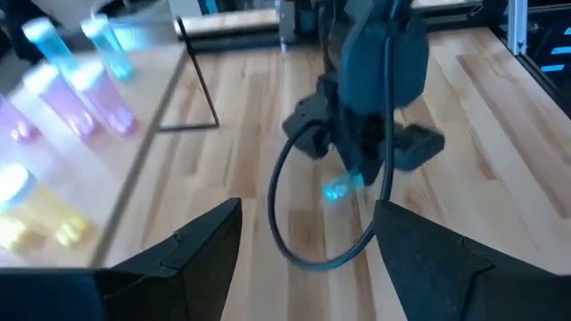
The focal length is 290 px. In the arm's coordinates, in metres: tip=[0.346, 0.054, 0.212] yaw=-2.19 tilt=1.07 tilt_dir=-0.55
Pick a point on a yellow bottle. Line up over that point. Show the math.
Yellow bottle: pixel (37, 213)
Going straight down, the gripper lands: below the image
Gap right in the image ~ -0.171 m
Gap up in the image ~ 0.035 m
Image right, in the arm's axes = (cos(yaw), sin(yaw)) = (cos(-2.19), sin(-2.19)) = (-0.580, -0.814)
Image up, in the arm's axes = (-sin(yaw), cos(yaw)) = (0.814, -0.580)
Move = gap right * image right + gap up * image up = -0.171 * (-0.580, -0.814) + 0.035 * (0.814, -0.580) = (0.128, 0.119) m
New position = tip + move = (0.346, 0.054) + (0.128, 0.119) = (0.474, 0.173) m
Length of the move = sqrt(0.128**2 + 0.119**2) = 0.175 m
Already lined up (within 0.02 m)? 0.175 >= 0.02, so no
